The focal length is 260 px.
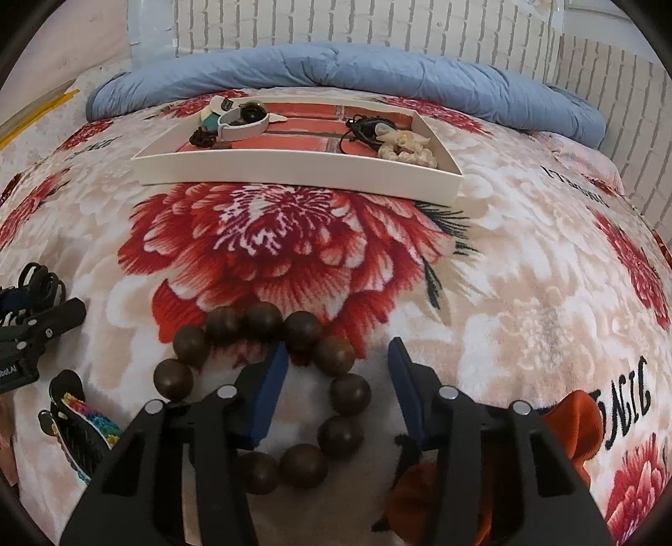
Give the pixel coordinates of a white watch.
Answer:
(243, 122)

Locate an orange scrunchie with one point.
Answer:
[580, 423]

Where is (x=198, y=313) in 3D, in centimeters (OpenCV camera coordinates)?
(-7.6, 2.1, 12.7)

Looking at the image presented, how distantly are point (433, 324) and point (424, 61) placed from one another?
0.811 m

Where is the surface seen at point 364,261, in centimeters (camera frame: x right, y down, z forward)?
(1.8, -0.9, 16.7)

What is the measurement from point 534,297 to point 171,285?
0.821ft

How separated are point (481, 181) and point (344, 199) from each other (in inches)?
7.04

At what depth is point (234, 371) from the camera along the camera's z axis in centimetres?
11.0

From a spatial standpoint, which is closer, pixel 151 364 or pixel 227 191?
pixel 151 364

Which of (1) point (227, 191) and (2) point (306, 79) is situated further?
(2) point (306, 79)

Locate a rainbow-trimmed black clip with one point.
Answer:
[80,428]

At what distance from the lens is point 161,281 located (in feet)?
0.453

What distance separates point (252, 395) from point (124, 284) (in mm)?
134

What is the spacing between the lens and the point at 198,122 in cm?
29.3

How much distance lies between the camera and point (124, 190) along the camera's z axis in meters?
0.205

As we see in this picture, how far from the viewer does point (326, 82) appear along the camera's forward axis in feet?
1.868

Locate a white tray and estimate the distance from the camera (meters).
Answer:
(294, 170), 0.202 meters

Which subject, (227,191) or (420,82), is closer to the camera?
(227,191)

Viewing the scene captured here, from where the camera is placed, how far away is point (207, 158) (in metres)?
0.192

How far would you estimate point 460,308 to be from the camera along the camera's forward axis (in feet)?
0.479

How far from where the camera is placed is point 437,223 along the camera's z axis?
0.658ft
